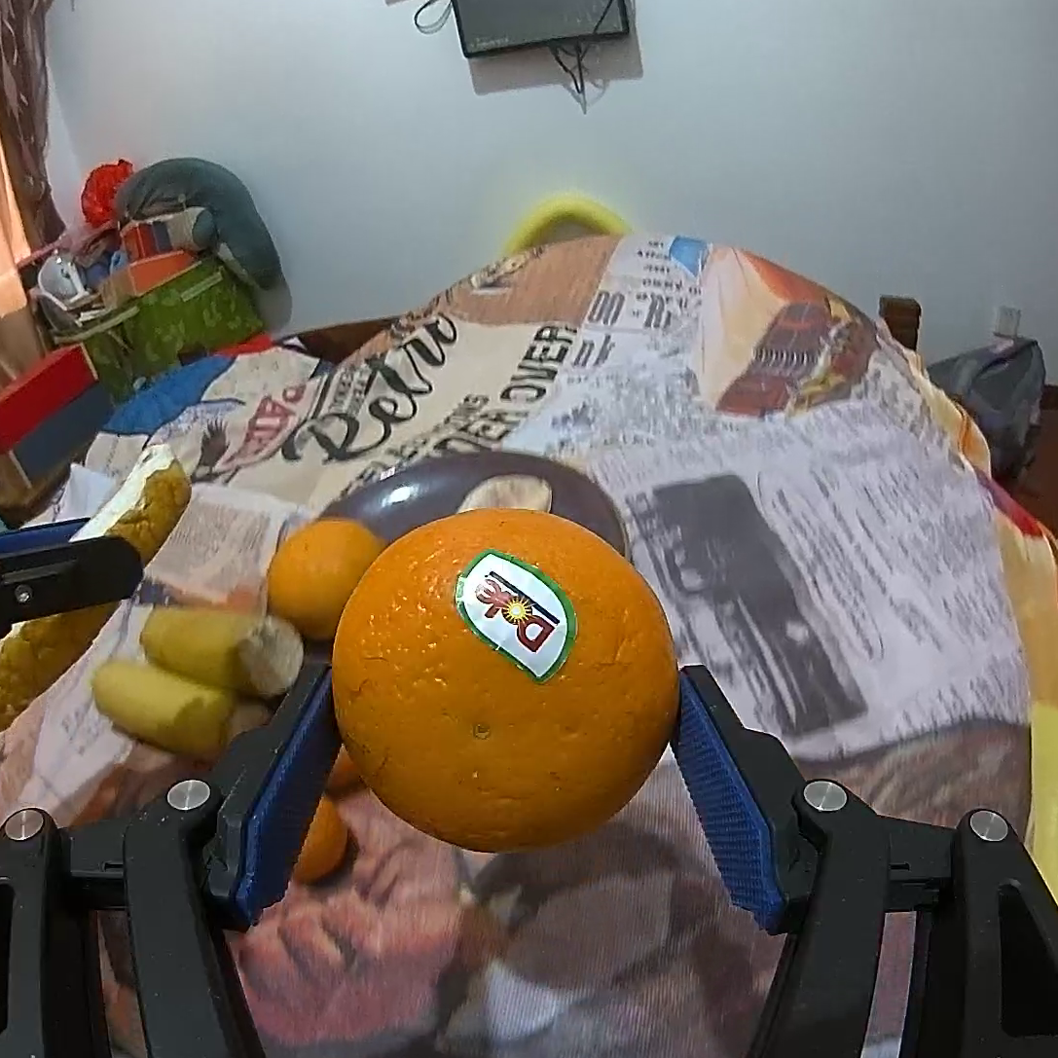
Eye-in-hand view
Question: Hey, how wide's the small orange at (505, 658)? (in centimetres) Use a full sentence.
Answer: The real width of the small orange at (505, 658) is roughly 6.0 centimetres.

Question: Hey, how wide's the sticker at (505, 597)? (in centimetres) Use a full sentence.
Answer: The real width of the sticker at (505, 597) is roughly 1.4 centimetres.

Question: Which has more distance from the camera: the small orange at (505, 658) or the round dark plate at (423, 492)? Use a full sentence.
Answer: From the camera's viewpoint, the farther of the round dark plate at (423, 492) and the small orange at (505, 658) is the round dark plate.

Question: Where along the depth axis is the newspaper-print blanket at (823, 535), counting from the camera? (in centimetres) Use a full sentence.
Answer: Looking through the camera, the newspaper-print blanket at (823, 535) is about 29.7 centimetres away.

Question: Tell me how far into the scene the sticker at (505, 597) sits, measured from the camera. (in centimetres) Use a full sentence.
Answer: The sticker at (505, 597) appears at a camera distance of 9.1 centimetres.

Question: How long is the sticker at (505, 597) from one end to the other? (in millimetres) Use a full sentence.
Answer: Taking its longest dimension, the sticker at (505, 597) measures about 20 millimetres.

